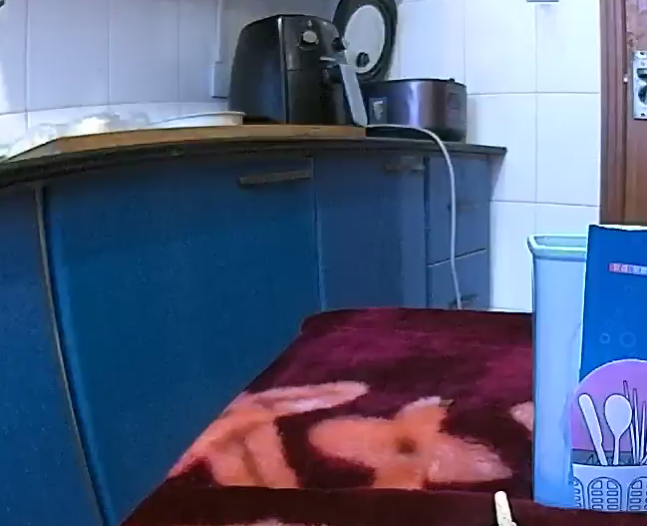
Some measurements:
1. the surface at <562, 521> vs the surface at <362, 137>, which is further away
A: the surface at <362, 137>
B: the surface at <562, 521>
A
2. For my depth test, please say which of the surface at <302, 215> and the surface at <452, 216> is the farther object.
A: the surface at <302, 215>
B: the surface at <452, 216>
B
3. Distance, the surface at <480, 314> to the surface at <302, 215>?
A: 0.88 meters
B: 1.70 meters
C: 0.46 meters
C
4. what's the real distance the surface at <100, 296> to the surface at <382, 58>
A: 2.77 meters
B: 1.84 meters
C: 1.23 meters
C
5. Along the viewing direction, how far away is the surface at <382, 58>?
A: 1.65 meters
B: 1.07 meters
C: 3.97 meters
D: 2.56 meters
A
